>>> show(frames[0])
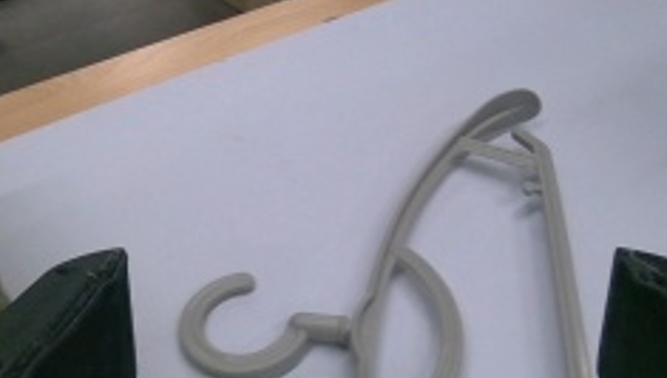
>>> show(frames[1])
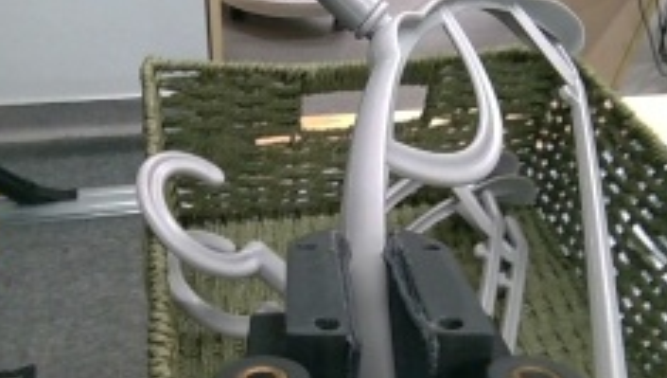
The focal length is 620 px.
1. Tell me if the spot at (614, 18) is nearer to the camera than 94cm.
no
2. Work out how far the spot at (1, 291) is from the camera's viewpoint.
112.8cm
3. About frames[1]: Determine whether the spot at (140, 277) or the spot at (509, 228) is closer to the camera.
the spot at (509, 228)
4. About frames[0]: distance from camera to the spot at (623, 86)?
48.2cm
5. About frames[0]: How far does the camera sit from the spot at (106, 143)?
40.8cm
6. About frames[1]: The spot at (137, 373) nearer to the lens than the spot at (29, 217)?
yes
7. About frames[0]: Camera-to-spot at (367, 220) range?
35.8cm
